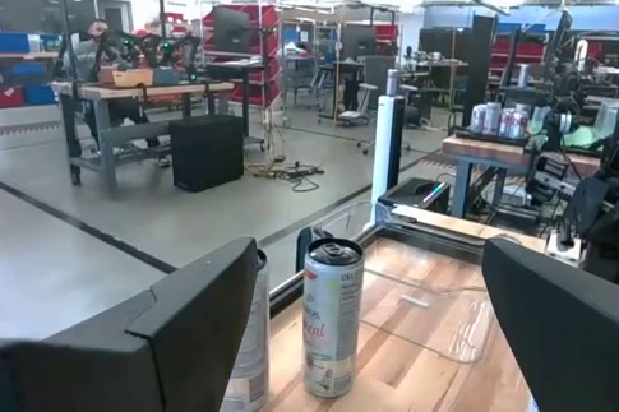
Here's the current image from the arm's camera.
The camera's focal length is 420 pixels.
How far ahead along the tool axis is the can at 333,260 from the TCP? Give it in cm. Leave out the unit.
23.6

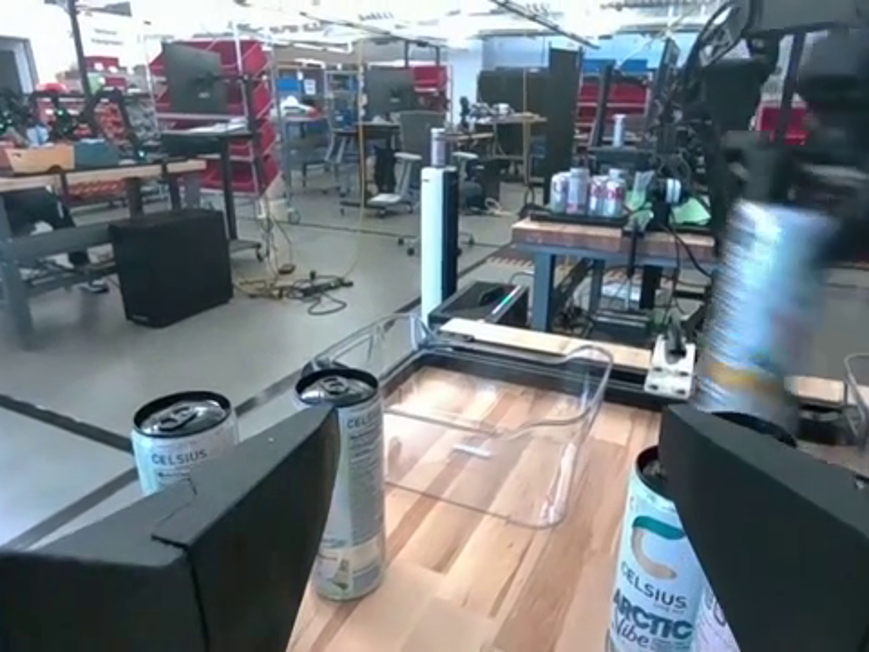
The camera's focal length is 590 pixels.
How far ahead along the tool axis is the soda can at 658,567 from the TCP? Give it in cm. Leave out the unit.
13.1

